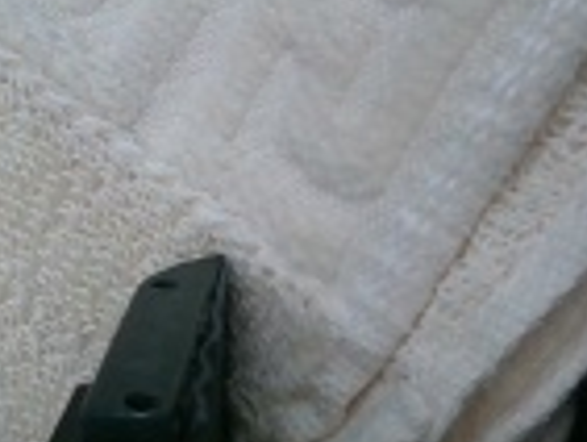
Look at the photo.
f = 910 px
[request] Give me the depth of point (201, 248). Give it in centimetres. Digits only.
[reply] 9.5
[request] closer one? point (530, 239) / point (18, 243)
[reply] point (530, 239)
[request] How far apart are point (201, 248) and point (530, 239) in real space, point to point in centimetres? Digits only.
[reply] 3.4
